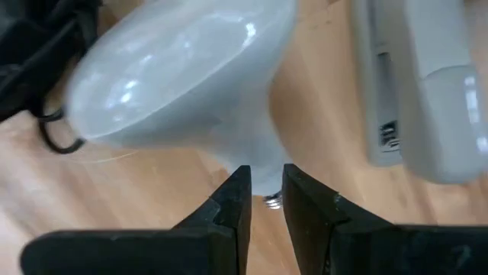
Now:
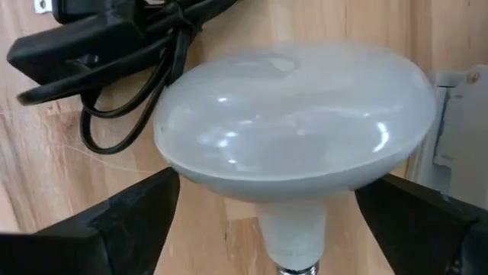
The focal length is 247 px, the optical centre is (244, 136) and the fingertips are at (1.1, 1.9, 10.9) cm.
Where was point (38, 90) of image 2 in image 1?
out of view
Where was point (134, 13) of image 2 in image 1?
[25, 8]
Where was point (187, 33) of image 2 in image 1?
[89, 11]
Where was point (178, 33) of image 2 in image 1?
[79, 14]
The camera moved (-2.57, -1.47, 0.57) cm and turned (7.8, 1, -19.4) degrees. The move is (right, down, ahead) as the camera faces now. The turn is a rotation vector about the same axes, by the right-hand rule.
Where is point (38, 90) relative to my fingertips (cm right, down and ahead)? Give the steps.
Match in image 1: out of view, so can't triangulate
Depth ≈ 9.6 cm
Right of the camera = (x - centre x) · depth / focal length = (38 - 244) · 9.6 / 247 = -8.0 cm
Down from the camera = (y - centre y) · depth / focal length = (90 - 136) · 9.6 / 247 = -1.8 cm
From the fingertips = (right, down, depth) - fingertips = (-8.0, -1.8, 9.6) - (1.1, 1.9, 10.9) = (-9.1, -3.7, -1.3) cm
If I closed now, would that point be between the fingertips? no
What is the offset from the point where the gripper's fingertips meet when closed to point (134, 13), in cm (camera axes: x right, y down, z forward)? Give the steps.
Match in image 1: (25, 8)
Lens distortion: small
With the camera's turn undone = (25, 8) rotated by (-7.8, -1, 19.4) degrees = (81, -14)
Parallax in x = 81 - 134 = -53 px
Pixels from centre = 81 - 244 = -163 px
Depth = (focal length · move right - pixels from centre · move ahead) / parallax = (247 · (-2.57) - (-163) · 0.57) / (-53) = (-634.79 - (-92.91)) / (-53) = -541.88 / (-53) = 10.2 cm
Right of the camera = (x - centre x) · depth / focal length = (134 - 244) · 10.2 / 247 = -4.5 cm
Down from the camera = (y - centre y) · depth / focal length = (13 - 136) · 10.2 / 247 = -5.1 cm
From the fingertips = (right, down, depth) - fingertips = (-4.5, -5.1, 10.2) - (1.1, 1.9, 10.9) = (-5.6, -7.0, -0.7) cm
If I closed now, would that point be between the fingertips? no
